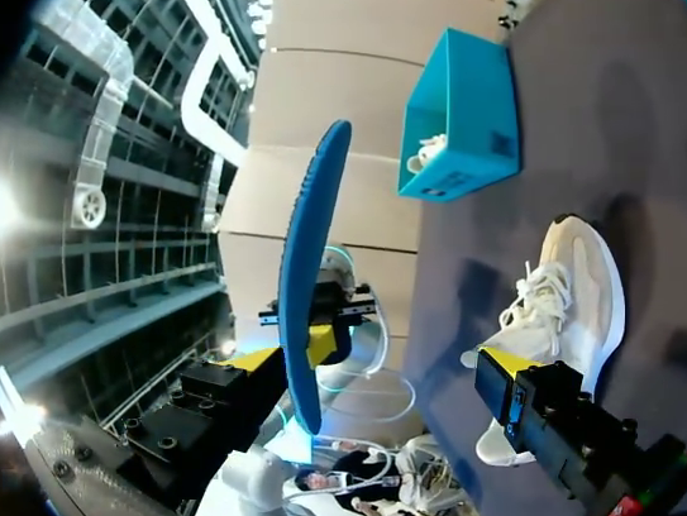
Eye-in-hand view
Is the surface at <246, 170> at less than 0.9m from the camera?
No
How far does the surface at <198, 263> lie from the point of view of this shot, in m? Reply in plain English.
Approximately 7.11m.
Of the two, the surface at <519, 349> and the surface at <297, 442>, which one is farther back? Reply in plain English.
That would be the surface at <297, 442>.
